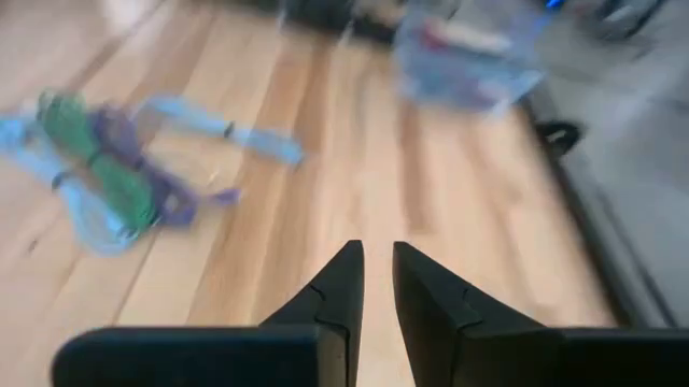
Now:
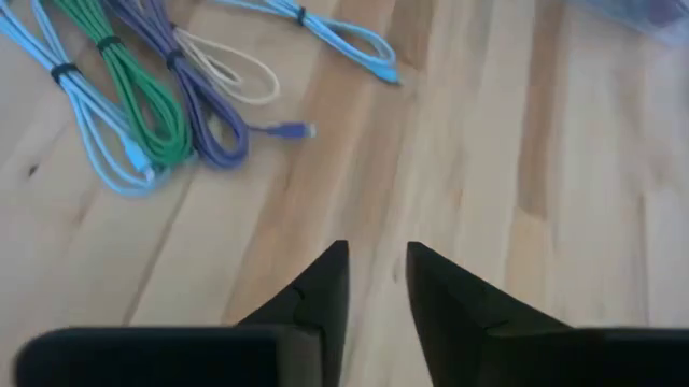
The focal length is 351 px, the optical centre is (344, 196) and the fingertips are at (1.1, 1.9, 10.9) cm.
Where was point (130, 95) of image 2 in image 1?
[110, 187]
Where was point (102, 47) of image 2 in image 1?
[91, 161]
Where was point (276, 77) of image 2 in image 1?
[214, 168]
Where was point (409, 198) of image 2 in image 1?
[322, 233]
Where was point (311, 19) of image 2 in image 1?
[239, 129]
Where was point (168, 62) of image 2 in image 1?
[136, 167]
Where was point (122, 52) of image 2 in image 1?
[106, 160]
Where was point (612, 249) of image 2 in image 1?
[489, 251]
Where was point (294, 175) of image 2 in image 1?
[232, 230]
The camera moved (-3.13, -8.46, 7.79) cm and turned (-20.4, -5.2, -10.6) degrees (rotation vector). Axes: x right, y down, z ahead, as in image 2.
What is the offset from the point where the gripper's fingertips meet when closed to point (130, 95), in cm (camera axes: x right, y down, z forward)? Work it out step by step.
Same point in image 1: (110, 187)
Lens distortion: small
Corrected for the turn = (110, 187) rotated by (20.4, 5.2, 10.6) degrees = (151, 16)
Shift in y = 16 - 95 = -79 px
Pixels from centre = 16 - 196 = -180 px
Depth = (focal length * move down - pixels from centre * move ahead) / shift = (351 * (-8.46) - (-180) * 7.79) / (-79) = (-2969.46 - (-1402.2)) / (-79) = -1567.26 / (-79) = 19.8 cm
Right of the camera: about -12.2 cm
Down from the camera: about -5.8 cm
From the fingertips = (right, down, depth) - fingertips = (-12.2, -5.8, 19.8) - (1.1, 1.9, 10.9) = (-13.3, -7.7, 8.9) cm
Between the fingers? no
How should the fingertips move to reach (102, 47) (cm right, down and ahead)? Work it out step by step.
Same point in image 1: (91, 161)
Lens distortion: small
Corrected for the turn = (91, 161) rotated by (20.4, 5.2, 10.6) degrees = (131, -17)
Shift in y = -17 - 47 = -64 px
Pixels from centre = -17 - 196 = -213 px
Depth = (focal length * move down - pixels from centre * move ahead) / shift = (351 * (-8.46) - (-213) * 7.79) / (-64) = (-2969.46 - (-1659.27)) / (-64) = -1310.19 / (-64) = 20.5 cm
Right of the camera: about -14.3 cm
Down from the camera: about -8.8 cm
From the fingertips = (right, down, depth) - fingertips = (-14.3, -8.8, 20.5) - (1.1, 1.9, 10.9) = (-15.4, -10.7, 9.6) cm
Between the fingers? no
